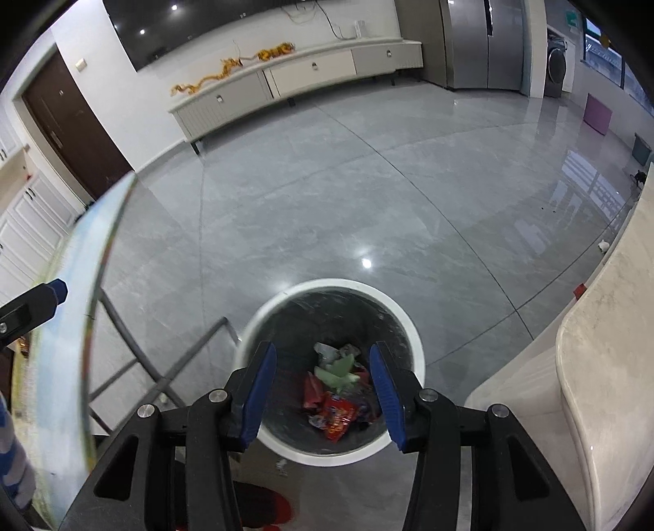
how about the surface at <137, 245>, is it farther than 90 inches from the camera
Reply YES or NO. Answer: NO.
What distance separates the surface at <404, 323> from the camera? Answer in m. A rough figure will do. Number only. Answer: 0.31
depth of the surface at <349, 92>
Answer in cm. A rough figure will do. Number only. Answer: 143
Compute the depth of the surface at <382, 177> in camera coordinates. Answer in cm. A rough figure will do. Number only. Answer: 86
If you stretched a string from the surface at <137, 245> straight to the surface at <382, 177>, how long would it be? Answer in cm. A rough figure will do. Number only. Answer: 122
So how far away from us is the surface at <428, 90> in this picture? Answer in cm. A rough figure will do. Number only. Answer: 129
